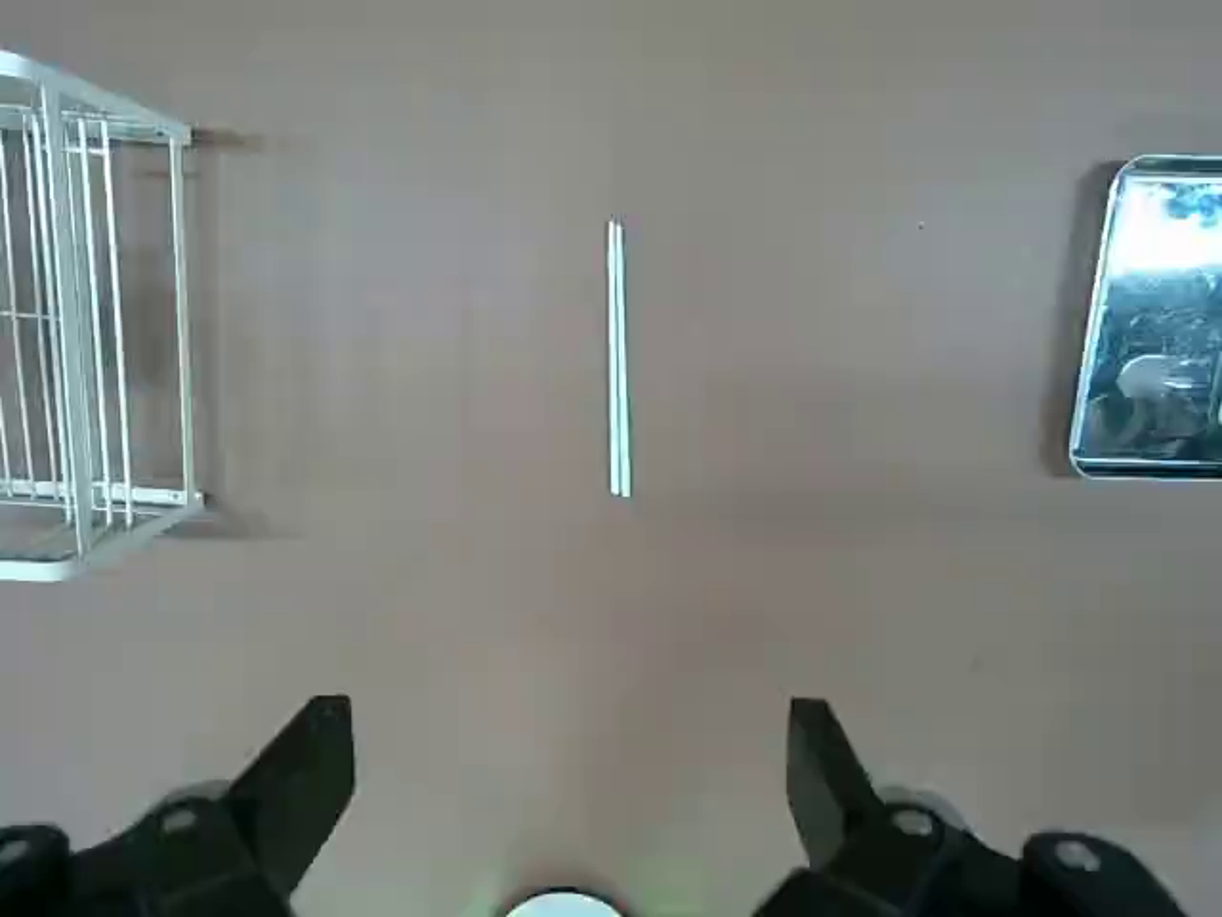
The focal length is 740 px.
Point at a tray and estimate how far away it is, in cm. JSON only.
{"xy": [1144, 316], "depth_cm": 61.7}
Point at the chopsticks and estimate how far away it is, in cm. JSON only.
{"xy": [617, 362], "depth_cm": 62.6}
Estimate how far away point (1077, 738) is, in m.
0.703
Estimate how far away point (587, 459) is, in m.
0.643
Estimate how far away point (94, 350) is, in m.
0.607
